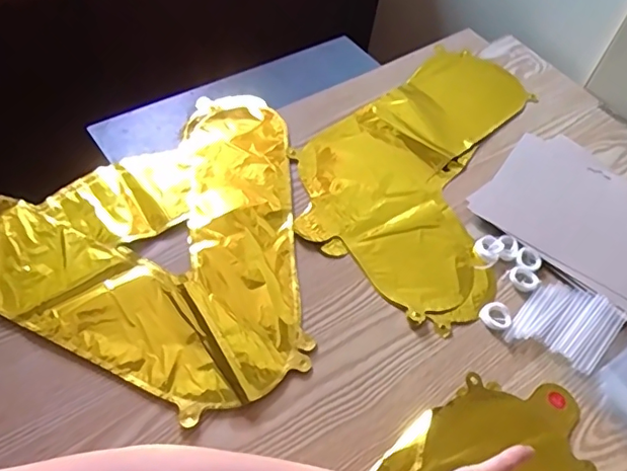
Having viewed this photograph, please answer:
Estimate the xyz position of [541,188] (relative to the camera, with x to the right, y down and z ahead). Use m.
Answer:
(0.261, -0.054, 0.658)

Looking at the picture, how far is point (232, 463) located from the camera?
13.27 inches

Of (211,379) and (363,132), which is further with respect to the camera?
(363,132)

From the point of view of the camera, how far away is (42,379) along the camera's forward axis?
0.466m

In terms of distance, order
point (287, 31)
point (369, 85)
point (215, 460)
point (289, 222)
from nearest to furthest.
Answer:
point (215, 460)
point (289, 222)
point (369, 85)
point (287, 31)

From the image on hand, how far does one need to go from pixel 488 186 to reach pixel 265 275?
0.286 meters

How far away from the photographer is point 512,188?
656 millimetres

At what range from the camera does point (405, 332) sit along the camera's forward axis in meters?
0.534

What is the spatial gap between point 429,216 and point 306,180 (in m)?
0.142

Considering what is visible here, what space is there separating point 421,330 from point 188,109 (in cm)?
40.5

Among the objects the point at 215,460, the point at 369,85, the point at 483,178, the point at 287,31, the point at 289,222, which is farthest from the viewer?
the point at 287,31

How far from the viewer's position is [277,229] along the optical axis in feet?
1.916

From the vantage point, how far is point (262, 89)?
811mm

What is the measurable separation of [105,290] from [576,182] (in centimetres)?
53.0

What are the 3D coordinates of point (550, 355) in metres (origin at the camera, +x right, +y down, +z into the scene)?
(0.219, 0.110, 0.536)

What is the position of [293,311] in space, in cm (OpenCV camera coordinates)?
(-1.9, 7.1, 53.0)

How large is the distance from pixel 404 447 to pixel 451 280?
0.181 m

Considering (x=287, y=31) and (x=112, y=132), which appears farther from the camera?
(x=287, y=31)

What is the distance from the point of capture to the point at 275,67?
808mm

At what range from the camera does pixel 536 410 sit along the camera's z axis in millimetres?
504

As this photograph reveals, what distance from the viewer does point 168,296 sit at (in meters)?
0.519

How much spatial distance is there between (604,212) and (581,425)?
25.6 cm

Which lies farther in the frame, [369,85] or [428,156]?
[369,85]
